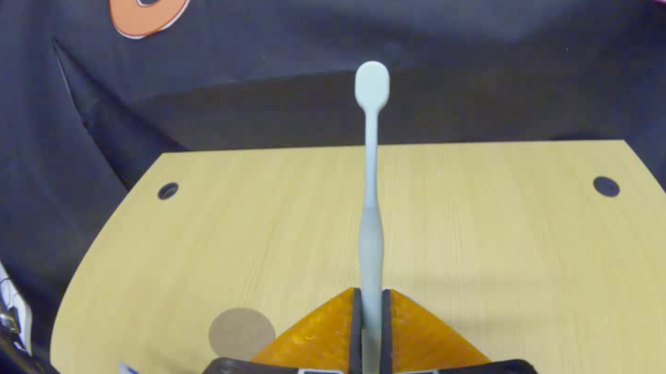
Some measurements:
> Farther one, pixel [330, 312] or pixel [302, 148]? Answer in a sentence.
Pixel [302, 148] is farther.
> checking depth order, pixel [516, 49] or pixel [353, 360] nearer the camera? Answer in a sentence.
Pixel [353, 360] is the nearer one.
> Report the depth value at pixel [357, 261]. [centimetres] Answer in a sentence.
Its depth is about 38.4 cm.
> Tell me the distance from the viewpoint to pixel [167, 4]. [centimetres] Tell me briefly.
Roughly 40.4 cm.
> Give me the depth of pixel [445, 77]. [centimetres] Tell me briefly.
About 41.6 cm.
